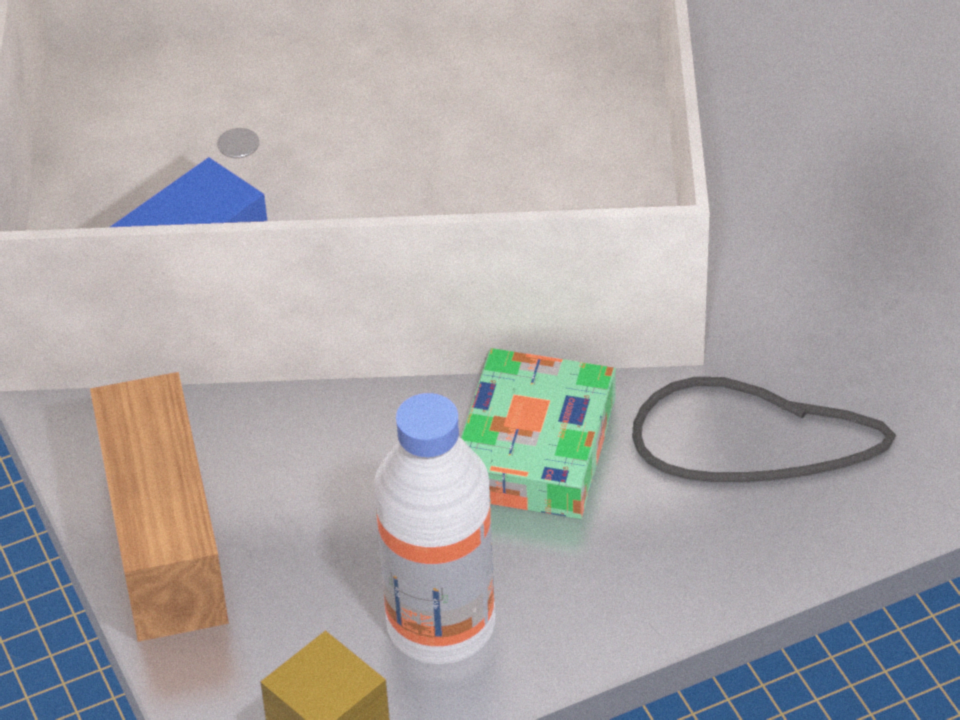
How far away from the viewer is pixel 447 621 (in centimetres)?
147.8

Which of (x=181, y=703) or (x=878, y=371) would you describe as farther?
(x=878, y=371)

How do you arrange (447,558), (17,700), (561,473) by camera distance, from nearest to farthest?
(447,558)
(561,473)
(17,700)

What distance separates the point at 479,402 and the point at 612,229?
12.1 cm

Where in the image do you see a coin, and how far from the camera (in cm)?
[238, 143], 176.9 cm

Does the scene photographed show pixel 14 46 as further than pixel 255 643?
Yes

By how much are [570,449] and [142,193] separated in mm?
344

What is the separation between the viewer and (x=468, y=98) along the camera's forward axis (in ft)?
5.88

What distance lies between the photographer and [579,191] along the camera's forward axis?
5.690 feet

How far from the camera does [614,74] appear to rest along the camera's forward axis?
71.02 inches

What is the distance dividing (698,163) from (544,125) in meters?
0.21

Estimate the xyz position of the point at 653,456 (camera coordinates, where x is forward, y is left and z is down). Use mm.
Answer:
(1588, -95, 53)

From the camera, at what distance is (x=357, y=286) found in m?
1.59

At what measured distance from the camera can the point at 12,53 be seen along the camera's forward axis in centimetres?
169.8

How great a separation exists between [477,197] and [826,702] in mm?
1029

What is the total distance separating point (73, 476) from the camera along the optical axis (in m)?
1.60

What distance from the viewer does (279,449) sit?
1.61 meters

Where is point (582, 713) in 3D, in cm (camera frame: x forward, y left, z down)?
(149.6, -5.3, 18.2)
